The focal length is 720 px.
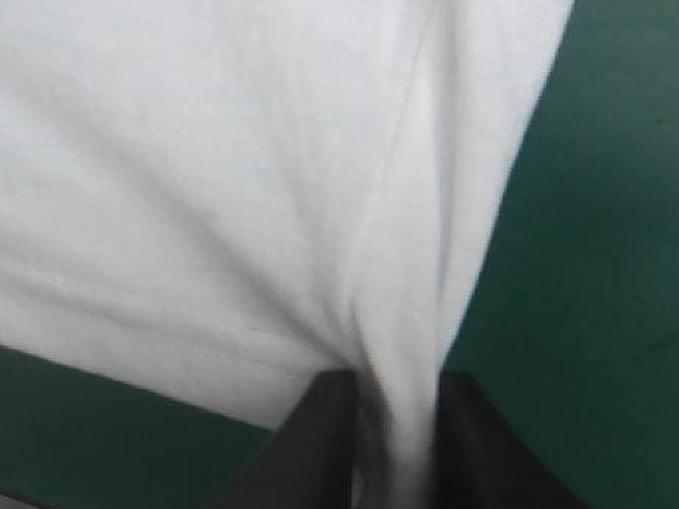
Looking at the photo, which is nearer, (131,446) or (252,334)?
(252,334)

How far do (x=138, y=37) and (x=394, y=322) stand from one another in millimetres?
78

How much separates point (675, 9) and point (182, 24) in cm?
9.6

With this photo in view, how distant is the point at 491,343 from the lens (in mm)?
164

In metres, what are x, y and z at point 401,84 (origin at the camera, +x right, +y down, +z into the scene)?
(0.012, -0.034, 0.143)

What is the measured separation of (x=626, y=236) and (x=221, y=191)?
0.279ft

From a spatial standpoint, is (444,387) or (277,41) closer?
(444,387)

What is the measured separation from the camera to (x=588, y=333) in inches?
6.24

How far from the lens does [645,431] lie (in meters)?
0.164

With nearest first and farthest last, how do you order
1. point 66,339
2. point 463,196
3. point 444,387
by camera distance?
1. point 444,387
2. point 463,196
3. point 66,339

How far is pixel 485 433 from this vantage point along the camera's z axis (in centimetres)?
9.6

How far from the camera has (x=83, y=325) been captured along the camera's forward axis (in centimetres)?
16.8

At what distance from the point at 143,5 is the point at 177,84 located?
0.66 inches

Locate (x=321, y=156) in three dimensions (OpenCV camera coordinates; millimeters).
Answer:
(-4, -20, 148)

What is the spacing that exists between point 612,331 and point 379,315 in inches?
2.29

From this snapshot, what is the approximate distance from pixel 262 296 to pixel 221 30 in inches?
2.15

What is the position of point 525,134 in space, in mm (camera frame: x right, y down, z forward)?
(38, -25, 146)

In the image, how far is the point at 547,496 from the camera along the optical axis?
8.2 cm

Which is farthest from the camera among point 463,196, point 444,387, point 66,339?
point 66,339

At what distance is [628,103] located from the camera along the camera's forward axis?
0.141 metres

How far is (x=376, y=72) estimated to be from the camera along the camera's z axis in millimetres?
144

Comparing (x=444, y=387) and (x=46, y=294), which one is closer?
(x=444, y=387)

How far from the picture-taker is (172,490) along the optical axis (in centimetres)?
19.2
